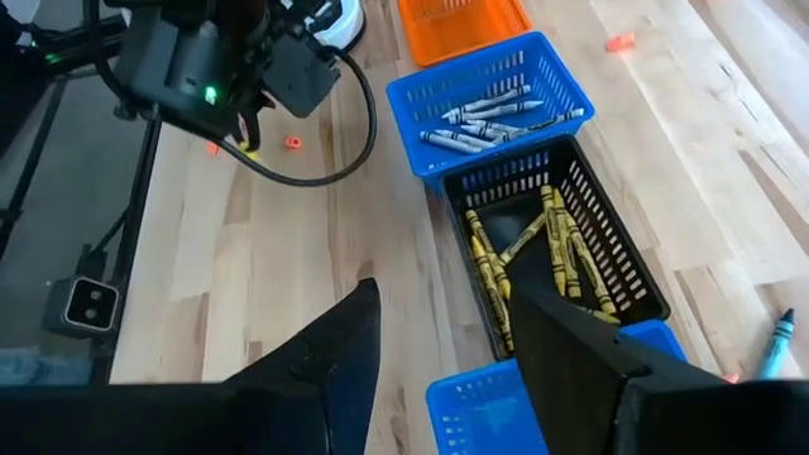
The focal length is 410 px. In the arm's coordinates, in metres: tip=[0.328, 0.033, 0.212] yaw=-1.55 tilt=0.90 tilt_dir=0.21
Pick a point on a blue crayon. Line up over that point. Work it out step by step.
Blue crayon: pixel (785, 327)
Where the gripper would land: (494, 395)
Gap right in the picture ~ 0.198 m
Gap up in the picture ~ 0.040 m
Picture right, in the arm's axes = (cos(yaw), sin(yaw)) = (cos(-1.55), sin(-1.55)) = (0.021, -1.000)
Picture up, in the arm's axes = (-sin(yaw), cos(yaw)) = (1.000, 0.021)
Move = gap right * picture right + gap up * picture up = 0.198 * (0.021, -1.000) + 0.040 * (1.000, 0.021) = (0.044, -0.197) m
Goal = tip + move = (0.328, 0.033) + (0.044, -0.197) = (0.372, -0.164) m
Length of the move = sqrt(0.044**2 + (-0.197)**2) = 0.202 m
Lined up already (within 0.02 m)? 0.202 >= 0.02, so no
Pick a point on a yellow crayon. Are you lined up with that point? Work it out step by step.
Yellow crayon: pixel (560, 277)
Where the gripper would land: (494, 395)
Gap right in the picture ~ 0.058 m
Gap up in the picture ~ 0.086 m
Picture right, in the arm's axes = (cos(yaw), sin(yaw)) = (cos(-1.55), sin(-1.55)) = (0.021, -1.000)
Picture up, in the arm's axes = (-sin(yaw), cos(yaw)) = (1.000, 0.021)
Move = gap right * picture right + gap up * picture up = 0.058 * (0.021, -1.000) + 0.086 * (1.000, 0.021) = (0.087, -0.056) m
Goal = tip + move = (0.328, 0.033) + (0.087, -0.056) = (0.415, -0.023) m
Length of the move = sqrt(0.087**2 + (-0.056)**2) = 0.103 m
Lined up (within 0.02 m)? 0.103 >= 0.02, so no
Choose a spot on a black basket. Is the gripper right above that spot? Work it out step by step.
Black basket: pixel (493, 188)
Where the gripper would land: (494, 395)
Gap right in the picture ~ 0.014 m
Gap up in the picture ~ 0.165 m
Picture right, in the arm's axes = (cos(yaw), sin(yaw)) = (cos(-1.55), sin(-1.55)) = (0.021, -1.000)
Picture up, in the arm's axes = (-sin(yaw), cos(yaw)) = (1.000, 0.021)
Move = gap right * picture right + gap up * picture up = 0.014 * (0.021, -1.000) + 0.165 * (1.000, 0.021) = (0.165, -0.011) m
Goal = tip + move = (0.328, 0.033) + (0.165, -0.011) = (0.493, 0.022) m
Length of the move = sqrt(0.165**2 + (-0.011)**2) = 0.165 m
Lined up (within 0.02 m)? 0.165 >= 0.02, so no
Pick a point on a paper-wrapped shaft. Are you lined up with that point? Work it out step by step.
Paper-wrapped shaft: pixel (521, 90)
Where the gripper would land: (494, 395)
Gap right in the picture ~ 0.053 m
Gap up in the picture ~ 0.284 m
Picture right, in the arm's axes = (cos(yaw), sin(yaw)) = (cos(-1.55), sin(-1.55)) = (0.021, -1.000)
Picture up, in the arm's axes = (-sin(yaw), cos(yaw)) = (1.000, 0.021)
Move = gap right * picture right + gap up * picture up = 0.053 * (0.021, -1.000) + 0.284 * (1.000, 0.021) = (0.285, -0.047) m
Goal = tip + move = (0.328, 0.033) + (0.285, -0.047) = (0.613, -0.014) m
Length of the move = sqrt(0.285**2 + (-0.047)**2) = 0.289 m
Lined up (within 0.02 m)? 0.289 >= 0.02, so no
